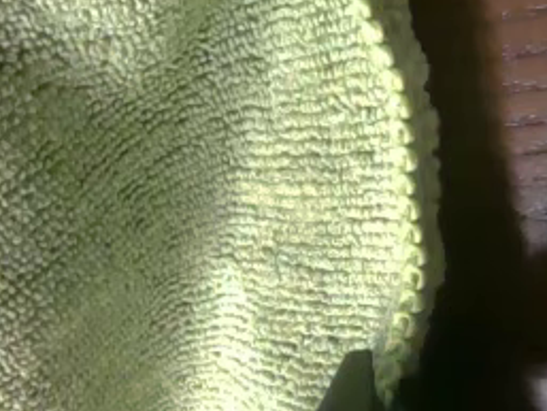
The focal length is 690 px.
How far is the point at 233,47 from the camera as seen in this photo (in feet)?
0.308

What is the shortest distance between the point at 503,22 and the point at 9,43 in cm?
6.3

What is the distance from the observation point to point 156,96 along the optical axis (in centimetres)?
10.3

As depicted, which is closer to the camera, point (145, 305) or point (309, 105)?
point (309, 105)

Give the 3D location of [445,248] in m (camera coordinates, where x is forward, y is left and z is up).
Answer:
(0.086, -0.022, -0.005)

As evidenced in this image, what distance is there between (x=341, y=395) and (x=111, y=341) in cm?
5.7

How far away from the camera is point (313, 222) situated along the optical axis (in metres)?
0.095

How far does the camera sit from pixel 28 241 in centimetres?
11.1

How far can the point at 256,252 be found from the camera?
10.8cm

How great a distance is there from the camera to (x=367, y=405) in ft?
0.249

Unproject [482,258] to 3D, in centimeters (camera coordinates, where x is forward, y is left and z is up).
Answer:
(8.2, -2.5, -0.6)

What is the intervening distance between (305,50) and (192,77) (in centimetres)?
2.1

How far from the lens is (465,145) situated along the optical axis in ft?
0.260

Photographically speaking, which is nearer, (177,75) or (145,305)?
(177,75)

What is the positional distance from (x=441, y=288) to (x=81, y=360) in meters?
0.067

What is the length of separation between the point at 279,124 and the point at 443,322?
3.4cm

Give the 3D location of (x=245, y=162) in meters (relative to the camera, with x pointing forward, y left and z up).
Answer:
(0.103, 0.004, 0.006)

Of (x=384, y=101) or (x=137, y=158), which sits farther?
(x=137, y=158)

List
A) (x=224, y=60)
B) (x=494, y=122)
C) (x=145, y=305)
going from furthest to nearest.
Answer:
(x=145, y=305)
(x=224, y=60)
(x=494, y=122)

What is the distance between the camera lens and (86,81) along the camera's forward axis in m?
0.100

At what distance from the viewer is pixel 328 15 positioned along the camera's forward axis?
80mm

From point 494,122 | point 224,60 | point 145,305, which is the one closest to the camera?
point 494,122
